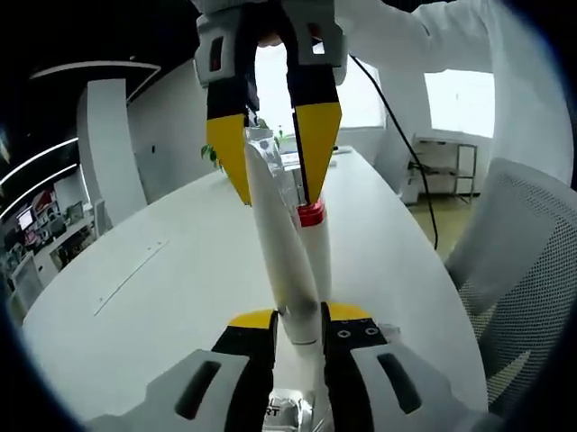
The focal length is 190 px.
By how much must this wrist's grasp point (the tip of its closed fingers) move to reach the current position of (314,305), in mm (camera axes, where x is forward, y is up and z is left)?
(-17, -5, -16)

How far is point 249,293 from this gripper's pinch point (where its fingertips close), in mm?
138

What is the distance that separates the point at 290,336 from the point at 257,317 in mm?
54

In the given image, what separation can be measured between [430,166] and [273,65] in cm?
238.8

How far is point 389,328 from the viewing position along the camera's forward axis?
134 millimetres

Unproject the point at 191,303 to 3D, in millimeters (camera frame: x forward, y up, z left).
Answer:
(224, -126, 145)

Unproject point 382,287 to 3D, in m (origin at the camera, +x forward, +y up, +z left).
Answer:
(0.208, -0.091, -0.113)

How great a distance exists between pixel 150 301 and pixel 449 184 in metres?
2.943

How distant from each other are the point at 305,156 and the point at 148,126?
3.929 meters

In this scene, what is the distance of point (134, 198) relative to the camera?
7.019 ft

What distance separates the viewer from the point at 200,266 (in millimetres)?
304

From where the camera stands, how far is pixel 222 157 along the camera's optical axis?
0.085m

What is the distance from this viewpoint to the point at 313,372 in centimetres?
13.0

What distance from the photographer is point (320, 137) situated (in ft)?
0.262

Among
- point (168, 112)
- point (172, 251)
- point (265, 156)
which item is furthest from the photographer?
point (168, 112)

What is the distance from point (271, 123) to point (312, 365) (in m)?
2.521

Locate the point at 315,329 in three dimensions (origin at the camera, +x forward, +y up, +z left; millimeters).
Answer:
(122, -84, -17)

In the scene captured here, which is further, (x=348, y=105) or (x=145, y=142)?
(x=145, y=142)

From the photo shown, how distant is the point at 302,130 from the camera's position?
7.9 cm

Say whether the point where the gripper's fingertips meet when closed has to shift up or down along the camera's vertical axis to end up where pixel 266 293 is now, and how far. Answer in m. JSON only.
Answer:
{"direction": "down", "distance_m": 0.053}

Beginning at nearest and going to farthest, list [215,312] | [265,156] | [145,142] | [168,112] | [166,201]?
[265,156] < [215,312] < [166,201] < [168,112] < [145,142]

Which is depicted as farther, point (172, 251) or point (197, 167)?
point (197, 167)

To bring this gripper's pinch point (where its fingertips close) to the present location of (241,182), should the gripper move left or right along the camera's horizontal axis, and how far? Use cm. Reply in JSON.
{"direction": "left", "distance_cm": 2.2}

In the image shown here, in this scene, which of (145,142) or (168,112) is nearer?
(168,112)

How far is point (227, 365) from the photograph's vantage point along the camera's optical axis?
0.159 ft

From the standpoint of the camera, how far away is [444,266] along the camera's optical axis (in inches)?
8.06

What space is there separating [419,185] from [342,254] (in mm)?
2271
